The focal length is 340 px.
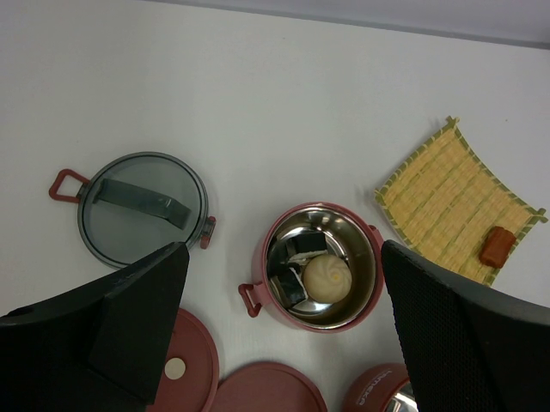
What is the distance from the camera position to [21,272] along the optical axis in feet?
1.154

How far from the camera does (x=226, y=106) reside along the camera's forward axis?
1.540 ft

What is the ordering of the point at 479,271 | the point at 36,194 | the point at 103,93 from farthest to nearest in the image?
the point at 479,271 > the point at 103,93 > the point at 36,194

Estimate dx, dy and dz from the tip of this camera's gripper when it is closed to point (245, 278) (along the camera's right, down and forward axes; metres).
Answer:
(-0.042, 0.068, 0.258)

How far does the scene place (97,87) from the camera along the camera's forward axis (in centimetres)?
43.2

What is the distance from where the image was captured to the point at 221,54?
1.616 feet

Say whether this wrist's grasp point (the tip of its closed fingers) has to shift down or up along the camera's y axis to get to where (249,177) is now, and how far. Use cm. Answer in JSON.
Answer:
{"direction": "up", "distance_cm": 5.8}

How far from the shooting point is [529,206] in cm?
52.6

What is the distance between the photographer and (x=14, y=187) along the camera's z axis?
0.374 metres

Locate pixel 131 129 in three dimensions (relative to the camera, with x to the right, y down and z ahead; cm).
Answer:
(-19.0, -9.9, 42.7)

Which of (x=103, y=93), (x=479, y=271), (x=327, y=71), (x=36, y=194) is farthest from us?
(x=327, y=71)

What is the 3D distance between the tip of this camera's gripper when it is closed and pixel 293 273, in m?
0.234

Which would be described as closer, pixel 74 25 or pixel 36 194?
pixel 36 194

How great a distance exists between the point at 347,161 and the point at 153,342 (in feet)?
1.377

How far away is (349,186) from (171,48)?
32.2 centimetres

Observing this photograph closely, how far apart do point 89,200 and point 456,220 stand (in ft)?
1.638

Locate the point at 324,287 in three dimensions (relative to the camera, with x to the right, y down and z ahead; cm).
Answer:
(5.2, 9.3, 38.8)

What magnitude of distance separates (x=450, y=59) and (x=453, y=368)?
0.668 metres

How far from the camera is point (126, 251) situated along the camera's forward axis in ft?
1.208

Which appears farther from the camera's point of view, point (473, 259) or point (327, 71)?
point (327, 71)

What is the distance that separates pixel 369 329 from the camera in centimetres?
42.7

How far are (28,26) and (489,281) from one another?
71.8 cm

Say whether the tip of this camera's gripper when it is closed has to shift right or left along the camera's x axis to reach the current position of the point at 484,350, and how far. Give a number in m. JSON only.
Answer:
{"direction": "right", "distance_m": 0.044}

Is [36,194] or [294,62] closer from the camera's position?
[36,194]

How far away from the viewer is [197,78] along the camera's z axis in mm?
471

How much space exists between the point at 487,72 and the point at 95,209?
2.290 feet

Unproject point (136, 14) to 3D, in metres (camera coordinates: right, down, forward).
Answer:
(-0.206, -0.277, 0.478)
